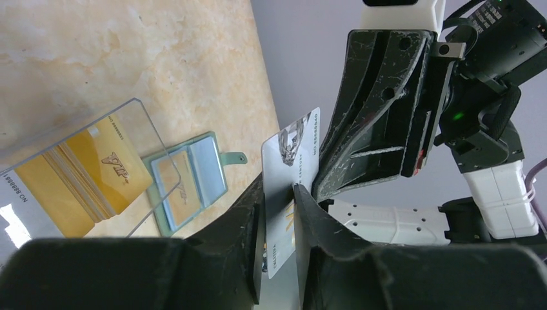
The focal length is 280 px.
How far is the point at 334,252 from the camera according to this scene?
0.209ft

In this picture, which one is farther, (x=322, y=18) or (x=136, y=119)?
(x=322, y=18)

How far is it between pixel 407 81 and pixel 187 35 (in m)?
0.356

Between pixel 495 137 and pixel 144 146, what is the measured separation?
365 millimetres

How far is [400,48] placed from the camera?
0.177 metres

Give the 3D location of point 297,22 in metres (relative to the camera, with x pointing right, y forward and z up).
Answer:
(0.047, 0.694, 0.331)

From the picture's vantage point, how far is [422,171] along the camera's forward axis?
2.350 feet

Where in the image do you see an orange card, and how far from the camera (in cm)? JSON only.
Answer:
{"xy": [183, 185], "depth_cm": 37.0}

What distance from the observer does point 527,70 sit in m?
0.224

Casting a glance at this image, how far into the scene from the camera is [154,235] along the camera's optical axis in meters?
0.329

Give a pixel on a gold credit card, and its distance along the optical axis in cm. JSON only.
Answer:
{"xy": [84, 180], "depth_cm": 23.7}

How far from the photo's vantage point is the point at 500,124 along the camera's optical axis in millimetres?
247

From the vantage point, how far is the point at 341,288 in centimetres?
5.3

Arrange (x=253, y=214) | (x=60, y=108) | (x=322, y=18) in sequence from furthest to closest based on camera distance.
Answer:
1. (x=322, y=18)
2. (x=60, y=108)
3. (x=253, y=214)

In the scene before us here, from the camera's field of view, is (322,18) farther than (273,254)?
Yes

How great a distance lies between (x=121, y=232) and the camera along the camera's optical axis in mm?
289

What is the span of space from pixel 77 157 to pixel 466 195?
2.664 feet

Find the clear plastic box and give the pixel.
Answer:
[145, 138]

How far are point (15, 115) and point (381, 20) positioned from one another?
284 millimetres

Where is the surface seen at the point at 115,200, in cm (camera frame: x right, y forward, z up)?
(-15.0, 25.5, -4.2)
